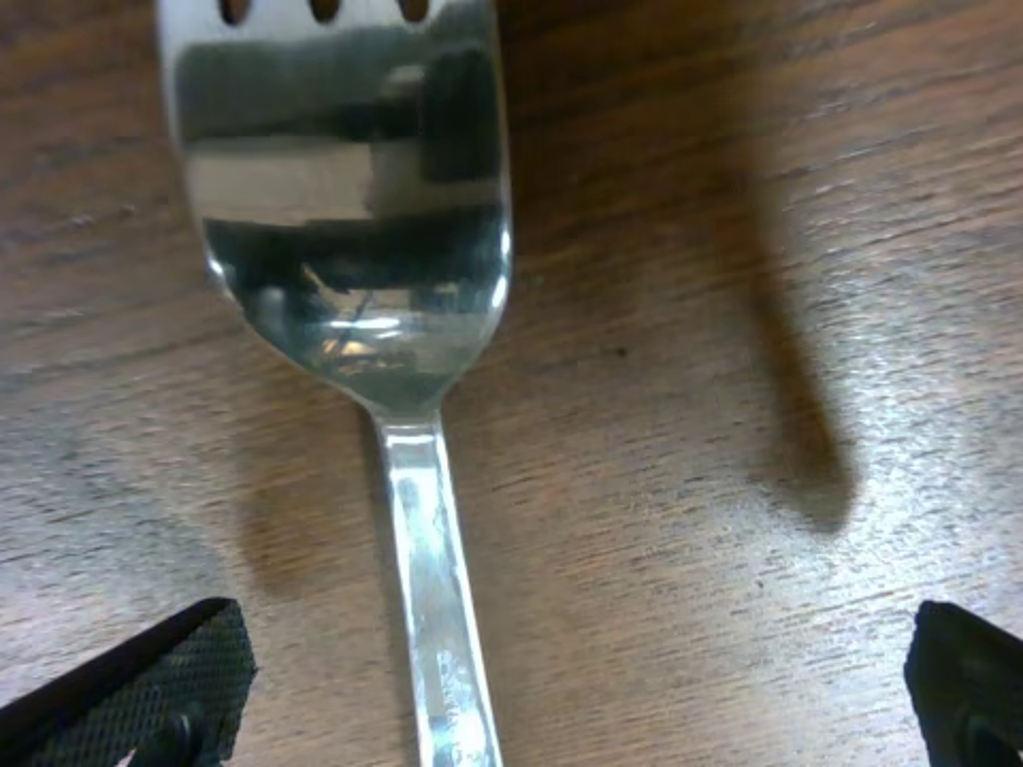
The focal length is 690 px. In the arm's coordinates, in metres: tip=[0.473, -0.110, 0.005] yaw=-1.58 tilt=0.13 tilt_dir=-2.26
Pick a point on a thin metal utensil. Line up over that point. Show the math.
Thin metal utensil: at (337, 126)
Spot straight below the gripper: (563, 576)
Error right in the image ≈ -0.022 m
Error up in the image ≈ 0.066 m
Image right, in the arm's axes = (cos(yaw), sin(yaw)) = (cos(-1.58), sin(-1.58)) = (-0.009, -1.000)
Image up, in the arm's axes = (-sin(yaw), cos(yaw)) = (1.000, -0.009)
Move = error right × image right + error up × image up = -0.022 × (-0.009, -1.000) + 0.066 × (1.000, -0.009) = (0.066, 0.021) m
New position = tip + move = (0.473, -0.110) + (0.066, 0.021) = (0.539, -0.089) m
Distance to move = √(0.066² + 0.021²) = 0.069 m
Lined up before the move (within 0.02 m)? 0.069 ≥ 0.02, so no
